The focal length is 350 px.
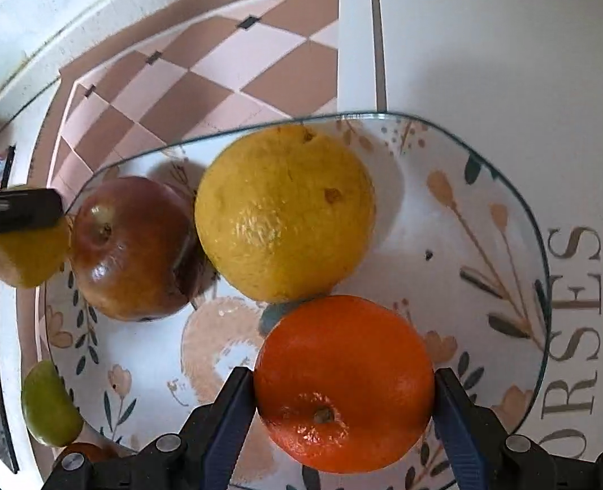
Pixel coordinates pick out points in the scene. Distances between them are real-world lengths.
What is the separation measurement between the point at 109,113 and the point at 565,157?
11.88 inches

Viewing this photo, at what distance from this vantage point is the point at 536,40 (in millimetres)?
135

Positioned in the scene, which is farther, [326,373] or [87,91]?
[87,91]

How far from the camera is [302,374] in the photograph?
0.093 meters

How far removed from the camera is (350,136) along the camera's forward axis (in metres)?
0.136

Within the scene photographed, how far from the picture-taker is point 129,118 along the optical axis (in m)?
0.222

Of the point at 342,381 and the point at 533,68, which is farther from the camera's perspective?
the point at 533,68

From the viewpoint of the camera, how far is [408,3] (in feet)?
0.536

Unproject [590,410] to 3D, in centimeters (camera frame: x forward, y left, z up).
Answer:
(10.3, -13.0, -7.2)

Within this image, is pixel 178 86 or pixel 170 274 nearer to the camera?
pixel 170 274

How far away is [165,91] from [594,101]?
260 mm

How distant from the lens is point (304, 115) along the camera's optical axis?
6.77 inches

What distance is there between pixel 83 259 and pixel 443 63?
0.189m

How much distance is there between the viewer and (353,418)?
8.6 cm

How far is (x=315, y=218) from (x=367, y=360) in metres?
0.042

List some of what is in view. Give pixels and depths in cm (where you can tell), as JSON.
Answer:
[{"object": "orange", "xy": [344, 383], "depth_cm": 8.9}, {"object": "yellow citrus", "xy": [284, 211], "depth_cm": 9.6}, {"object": "red apple", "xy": [131, 249], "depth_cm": 11.9}, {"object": "speckled citrus", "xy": [25, 260]}]

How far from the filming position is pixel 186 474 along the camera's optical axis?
2.41 inches

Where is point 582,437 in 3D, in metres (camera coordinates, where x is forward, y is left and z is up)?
(0.102, -0.127, -0.086)
